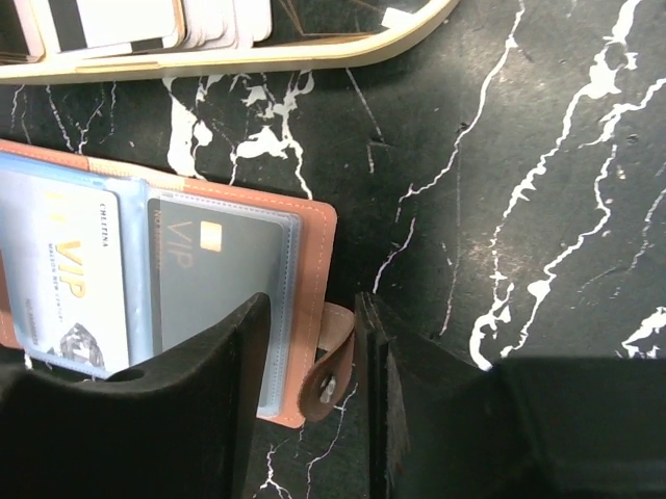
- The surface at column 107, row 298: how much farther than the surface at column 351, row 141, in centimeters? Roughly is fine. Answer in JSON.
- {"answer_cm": 3}
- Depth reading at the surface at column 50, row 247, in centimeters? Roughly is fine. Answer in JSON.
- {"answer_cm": 17}
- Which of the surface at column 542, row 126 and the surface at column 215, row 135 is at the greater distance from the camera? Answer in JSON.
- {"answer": "surface at column 215, row 135"}
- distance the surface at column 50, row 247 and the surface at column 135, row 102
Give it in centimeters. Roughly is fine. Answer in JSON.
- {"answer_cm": 7}
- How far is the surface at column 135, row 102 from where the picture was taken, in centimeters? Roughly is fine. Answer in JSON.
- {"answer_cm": 15}
